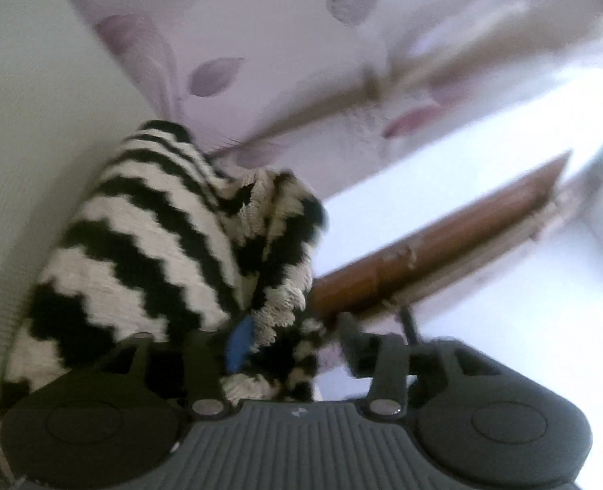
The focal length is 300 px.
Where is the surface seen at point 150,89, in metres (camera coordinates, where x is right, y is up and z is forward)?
(-0.209, 0.216, 0.340)

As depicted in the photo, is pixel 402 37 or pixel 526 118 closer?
pixel 402 37

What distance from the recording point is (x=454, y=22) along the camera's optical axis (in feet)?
1.219

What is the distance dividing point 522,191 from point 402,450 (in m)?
1.522

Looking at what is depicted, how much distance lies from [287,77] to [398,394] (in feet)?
1.485

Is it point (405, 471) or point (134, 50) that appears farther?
point (134, 50)

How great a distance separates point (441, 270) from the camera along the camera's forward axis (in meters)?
1.382

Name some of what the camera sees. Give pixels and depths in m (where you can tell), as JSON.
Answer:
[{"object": "white wall", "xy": [30, 119]}, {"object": "black-and-white zigzag knitted garment", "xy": [148, 236]}, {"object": "brown wooden rail", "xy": [443, 240], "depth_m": 1.207}]

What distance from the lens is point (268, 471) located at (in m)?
0.042

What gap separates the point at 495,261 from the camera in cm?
135.6

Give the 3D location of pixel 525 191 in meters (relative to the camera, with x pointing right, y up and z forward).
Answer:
(1.101, 0.264, 1.169)

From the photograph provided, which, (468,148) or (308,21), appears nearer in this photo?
(308,21)

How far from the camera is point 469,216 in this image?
1.118 metres

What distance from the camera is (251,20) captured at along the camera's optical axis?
31.0 centimetres

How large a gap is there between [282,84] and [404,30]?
0.225 m

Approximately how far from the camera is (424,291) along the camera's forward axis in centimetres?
135.3

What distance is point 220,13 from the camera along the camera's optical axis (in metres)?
0.285

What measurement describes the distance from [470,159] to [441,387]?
35.90 inches
